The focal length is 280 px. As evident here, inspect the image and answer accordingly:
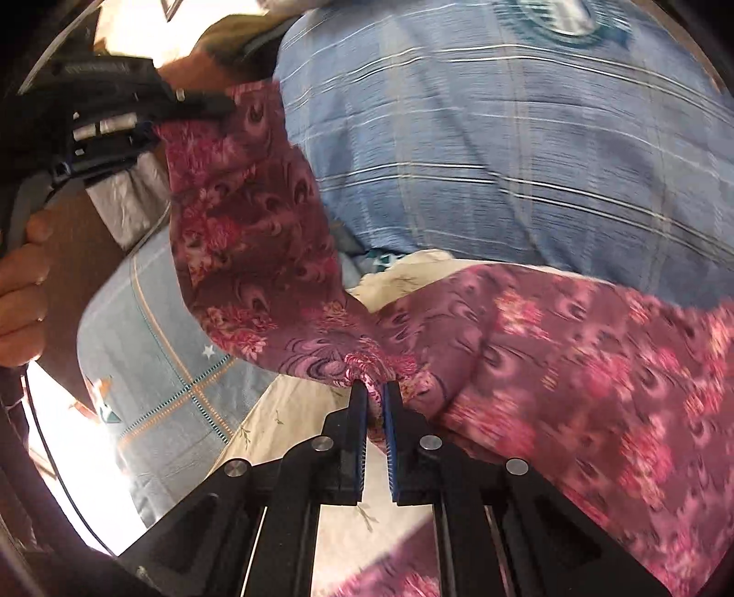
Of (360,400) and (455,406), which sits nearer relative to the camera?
(360,400)

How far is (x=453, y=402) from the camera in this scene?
155 millimetres

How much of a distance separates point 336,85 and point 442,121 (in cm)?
18.0

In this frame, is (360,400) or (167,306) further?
(167,306)

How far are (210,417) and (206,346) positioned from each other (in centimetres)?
8.5

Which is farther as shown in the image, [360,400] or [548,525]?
[360,400]

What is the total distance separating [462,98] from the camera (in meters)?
0.225

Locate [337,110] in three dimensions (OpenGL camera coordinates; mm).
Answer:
(-49, 284, -319)

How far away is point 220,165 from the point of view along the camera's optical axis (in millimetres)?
111

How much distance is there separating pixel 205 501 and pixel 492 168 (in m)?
0.323

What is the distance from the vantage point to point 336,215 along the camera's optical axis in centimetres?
39.7

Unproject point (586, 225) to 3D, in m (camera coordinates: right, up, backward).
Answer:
(0.207, 0.085, -0.205)

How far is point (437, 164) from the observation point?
28.1cm

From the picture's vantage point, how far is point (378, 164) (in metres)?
0.326

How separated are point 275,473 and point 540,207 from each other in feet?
0.967

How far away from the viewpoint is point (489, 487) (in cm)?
6.2

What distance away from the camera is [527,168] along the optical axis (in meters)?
0.221

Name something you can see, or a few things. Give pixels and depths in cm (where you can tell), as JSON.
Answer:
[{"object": "maroon floral-print garment", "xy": [528, 349], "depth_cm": 15.9}, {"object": "cream leaf-print sheet", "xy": [294, 413]}]
